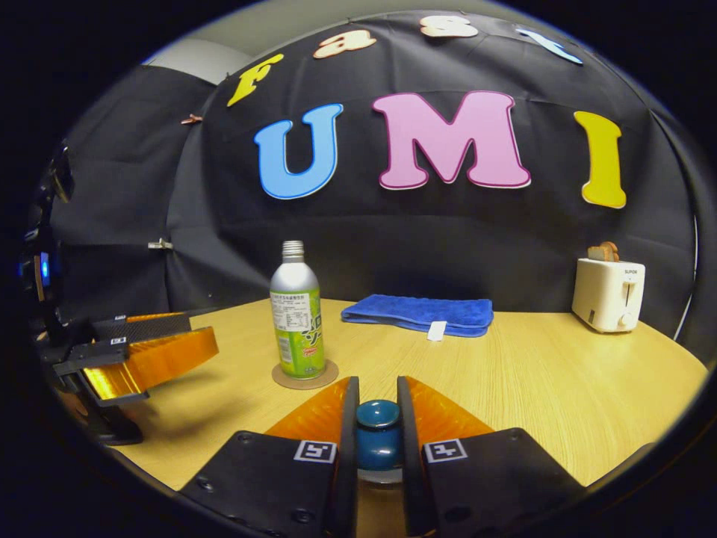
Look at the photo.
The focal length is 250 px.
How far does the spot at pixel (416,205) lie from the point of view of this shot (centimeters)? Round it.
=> roughly 58 cm
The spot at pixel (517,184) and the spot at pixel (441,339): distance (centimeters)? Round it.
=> roughly 45 cm
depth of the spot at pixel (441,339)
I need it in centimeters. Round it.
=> roughly 42 cm
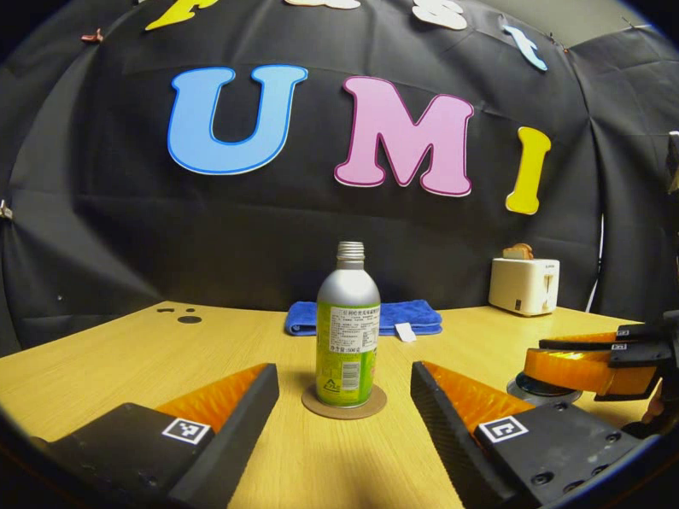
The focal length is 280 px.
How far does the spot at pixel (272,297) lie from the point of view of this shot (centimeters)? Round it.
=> roughly 59 cm
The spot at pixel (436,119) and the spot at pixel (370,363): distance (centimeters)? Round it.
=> roughly 64 cm
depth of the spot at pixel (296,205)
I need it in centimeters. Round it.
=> roughly 57 cm
